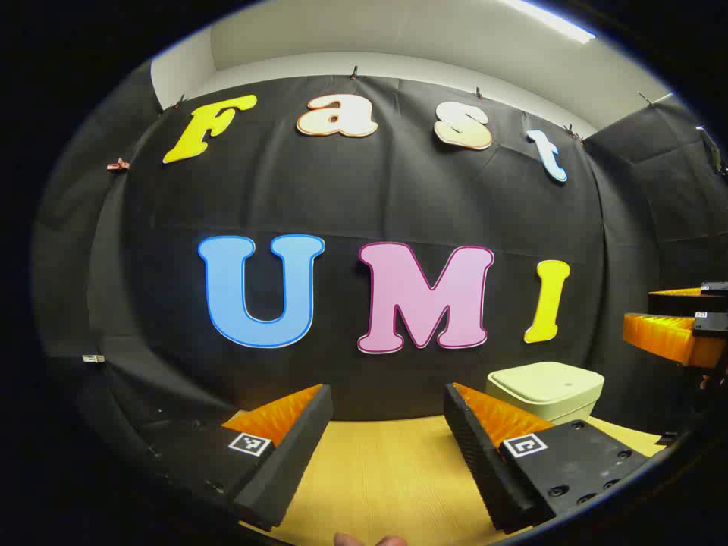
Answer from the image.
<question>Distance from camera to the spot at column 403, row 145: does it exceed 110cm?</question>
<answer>No</answer>
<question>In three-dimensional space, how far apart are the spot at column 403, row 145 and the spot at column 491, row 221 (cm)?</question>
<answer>Roughly 34.9cm</answer>
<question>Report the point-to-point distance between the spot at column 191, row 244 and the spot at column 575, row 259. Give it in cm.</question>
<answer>Roughly 122.5cm</answer>
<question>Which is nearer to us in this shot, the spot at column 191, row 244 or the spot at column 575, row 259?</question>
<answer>The spot at column 191, row 244</answer>
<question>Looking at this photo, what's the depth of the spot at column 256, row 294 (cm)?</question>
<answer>Roughly 54.6cm</answer>
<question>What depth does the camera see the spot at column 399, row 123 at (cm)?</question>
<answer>Roughly 59.5cm</answer>
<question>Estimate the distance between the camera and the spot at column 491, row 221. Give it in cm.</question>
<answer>Roughly 60.7cm</answer>
